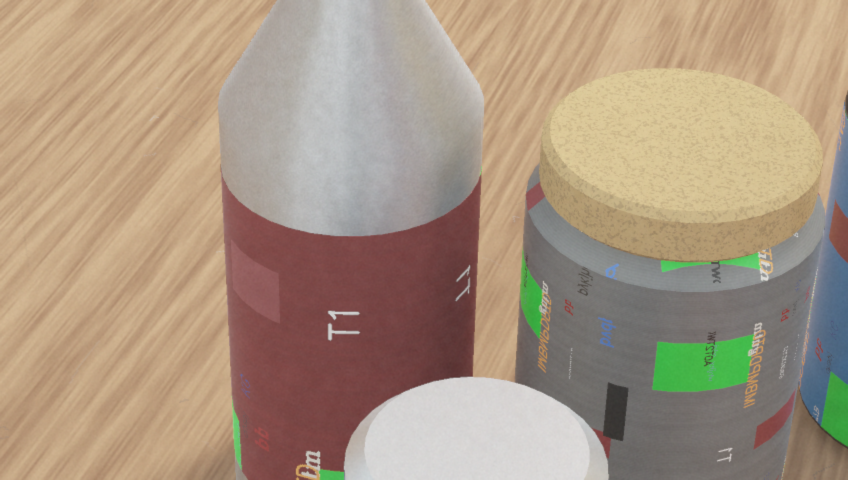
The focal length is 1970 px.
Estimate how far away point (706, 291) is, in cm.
47.3
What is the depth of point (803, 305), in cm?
49.6
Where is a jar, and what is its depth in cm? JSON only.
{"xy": [672, 271], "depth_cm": 47.3}
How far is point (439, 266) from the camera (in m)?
0.507
